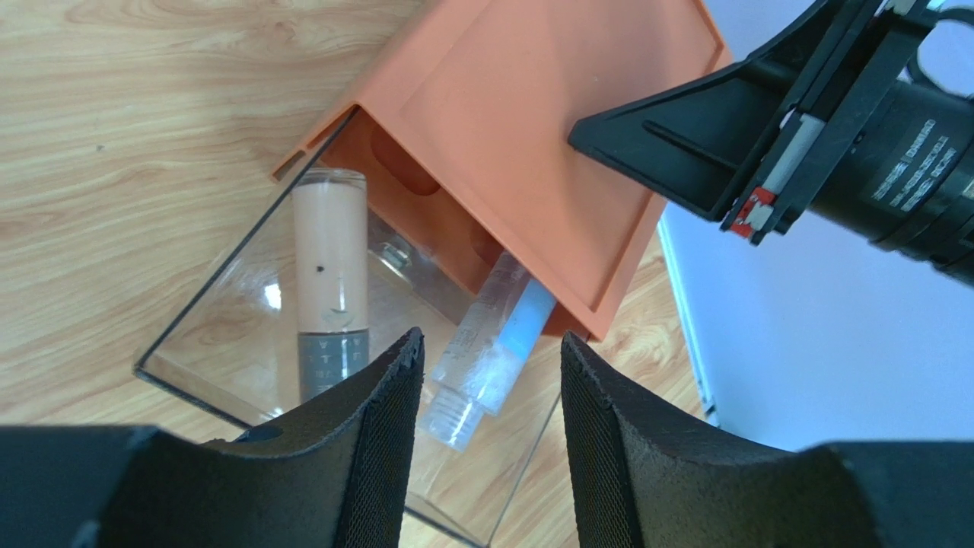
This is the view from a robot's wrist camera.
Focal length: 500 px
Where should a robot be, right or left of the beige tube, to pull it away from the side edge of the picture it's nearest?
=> right
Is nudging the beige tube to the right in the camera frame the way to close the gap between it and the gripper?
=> yes
